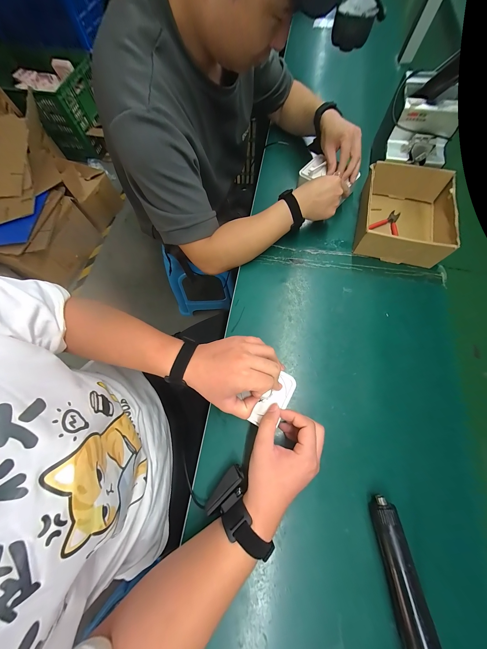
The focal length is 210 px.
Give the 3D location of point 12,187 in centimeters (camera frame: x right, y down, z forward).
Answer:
(-114.4, -67.6, 104.7)

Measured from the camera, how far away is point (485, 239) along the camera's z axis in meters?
0.492

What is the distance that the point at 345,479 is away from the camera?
34.9cm

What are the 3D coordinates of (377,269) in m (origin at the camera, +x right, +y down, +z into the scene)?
(0.298, -0.122, 0.472)

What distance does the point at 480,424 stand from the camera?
38.2 centimetres

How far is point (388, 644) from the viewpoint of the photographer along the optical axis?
0.279 m

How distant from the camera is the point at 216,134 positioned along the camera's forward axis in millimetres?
483

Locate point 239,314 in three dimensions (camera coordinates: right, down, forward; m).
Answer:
(-0.008, -0.021, 0.450)

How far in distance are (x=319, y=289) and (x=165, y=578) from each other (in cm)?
51.6

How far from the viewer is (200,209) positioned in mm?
413

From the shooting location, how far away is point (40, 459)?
7.72 inches

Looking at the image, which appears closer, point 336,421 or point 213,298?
point 336,421

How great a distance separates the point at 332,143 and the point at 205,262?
39.5cm

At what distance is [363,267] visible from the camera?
47.6 cm

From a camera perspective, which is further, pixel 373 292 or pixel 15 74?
pixel 15 74

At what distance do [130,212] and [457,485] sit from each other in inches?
74.23

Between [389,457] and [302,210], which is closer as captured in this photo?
[389,457]

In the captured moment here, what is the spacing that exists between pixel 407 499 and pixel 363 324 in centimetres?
29.2

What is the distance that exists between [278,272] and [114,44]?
437 mm

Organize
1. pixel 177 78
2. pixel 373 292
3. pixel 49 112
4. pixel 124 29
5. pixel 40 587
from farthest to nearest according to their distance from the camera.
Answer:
pixel 49 112, pixel 373 292, pixel 177 78, pixel 124 29, pixel 40 587

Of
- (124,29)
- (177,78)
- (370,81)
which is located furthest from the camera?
(370,81)

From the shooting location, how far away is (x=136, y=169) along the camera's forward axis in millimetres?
377

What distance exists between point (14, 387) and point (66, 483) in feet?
0.344
